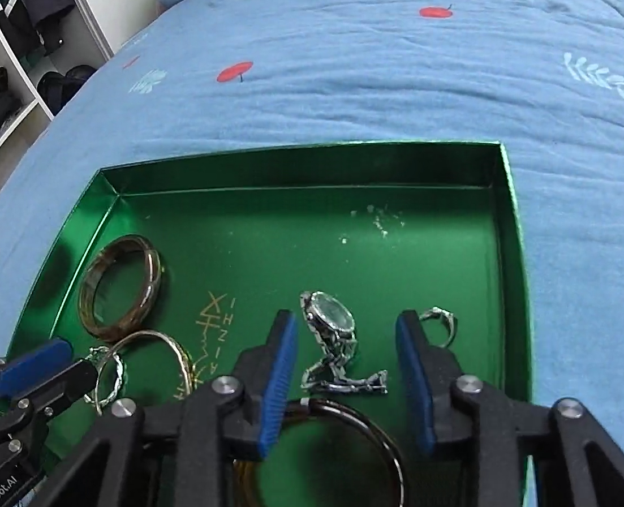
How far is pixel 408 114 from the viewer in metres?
0.235

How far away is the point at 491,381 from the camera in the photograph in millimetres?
124

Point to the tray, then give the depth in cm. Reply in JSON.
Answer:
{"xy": [513, 243], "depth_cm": 12.9}

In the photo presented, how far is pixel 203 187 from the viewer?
0.768 ft

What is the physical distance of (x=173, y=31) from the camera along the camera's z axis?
1.922 feet

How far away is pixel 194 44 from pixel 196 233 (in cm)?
42.3

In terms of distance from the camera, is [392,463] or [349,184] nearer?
[392,463]

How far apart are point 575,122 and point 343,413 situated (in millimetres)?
250

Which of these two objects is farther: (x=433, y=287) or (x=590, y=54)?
(x=590, y=54)

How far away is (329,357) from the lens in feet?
0.468

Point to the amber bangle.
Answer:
(123, 288)

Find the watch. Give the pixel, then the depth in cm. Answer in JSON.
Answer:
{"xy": [332, 327], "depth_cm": 14.3}

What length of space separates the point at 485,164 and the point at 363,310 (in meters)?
0.099

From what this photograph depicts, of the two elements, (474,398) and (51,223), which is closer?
(474,398)

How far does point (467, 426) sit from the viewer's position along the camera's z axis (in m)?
0.067

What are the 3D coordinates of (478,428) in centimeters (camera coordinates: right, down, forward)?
(3.5, 3.9, 6.2)

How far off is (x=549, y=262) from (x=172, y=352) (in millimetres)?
204

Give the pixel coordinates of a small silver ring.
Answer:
[440, 322]

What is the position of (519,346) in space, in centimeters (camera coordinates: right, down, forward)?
(7.6, 3.7, 11.0)

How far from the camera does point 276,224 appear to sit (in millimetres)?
203

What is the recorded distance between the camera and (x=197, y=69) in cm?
39.2
